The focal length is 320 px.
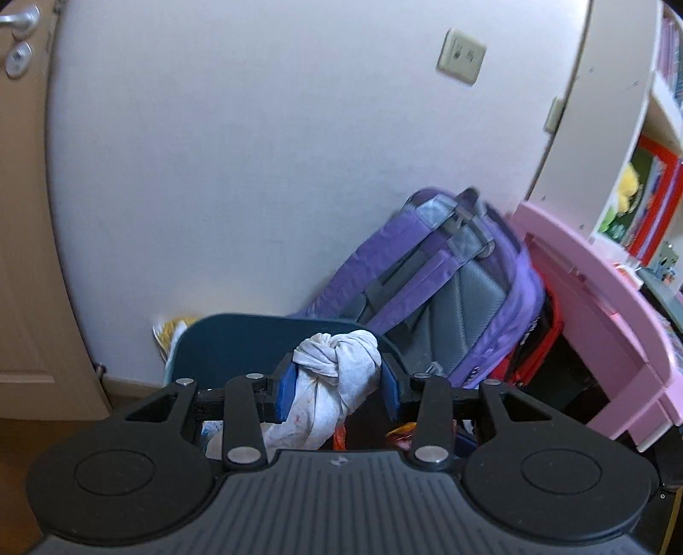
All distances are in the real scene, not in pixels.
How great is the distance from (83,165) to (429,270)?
24.39 inches

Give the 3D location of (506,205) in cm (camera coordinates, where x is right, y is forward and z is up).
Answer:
(37.6, 63.7, 17.8)

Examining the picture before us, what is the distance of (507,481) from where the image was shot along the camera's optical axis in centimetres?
4.7

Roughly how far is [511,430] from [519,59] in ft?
2.219

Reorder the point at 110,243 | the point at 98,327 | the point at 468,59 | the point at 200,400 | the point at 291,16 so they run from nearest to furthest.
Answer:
1. the point at 200,400
2. the point at 291,16
3. the point at 468,59
4. the point at 110,243
5. the point at 98,327

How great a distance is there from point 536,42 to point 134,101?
2.468ft

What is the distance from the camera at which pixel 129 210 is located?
0.492 meters

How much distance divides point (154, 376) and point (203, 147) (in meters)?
0.648

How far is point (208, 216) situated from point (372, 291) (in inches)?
12.87

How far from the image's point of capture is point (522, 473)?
49mm

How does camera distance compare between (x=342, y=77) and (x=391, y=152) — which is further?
(x=391, y=152)

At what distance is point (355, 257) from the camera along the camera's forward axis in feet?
1.735

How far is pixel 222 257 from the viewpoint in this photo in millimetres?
596

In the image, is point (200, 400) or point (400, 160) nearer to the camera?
point (200, 400)

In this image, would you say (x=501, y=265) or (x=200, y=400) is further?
(x=501, y=265)

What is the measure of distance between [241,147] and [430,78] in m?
0.346

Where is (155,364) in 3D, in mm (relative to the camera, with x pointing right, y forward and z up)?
(-495, 742, -216)

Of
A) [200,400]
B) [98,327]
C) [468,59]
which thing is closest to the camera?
[200,400]

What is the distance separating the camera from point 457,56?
1.409 ft

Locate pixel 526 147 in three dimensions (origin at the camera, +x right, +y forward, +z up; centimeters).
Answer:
(40.1, 55.6, 29.3)

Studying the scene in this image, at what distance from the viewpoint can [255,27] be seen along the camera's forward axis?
0.360 m

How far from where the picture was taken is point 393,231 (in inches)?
19.16

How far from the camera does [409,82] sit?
0.456 meters
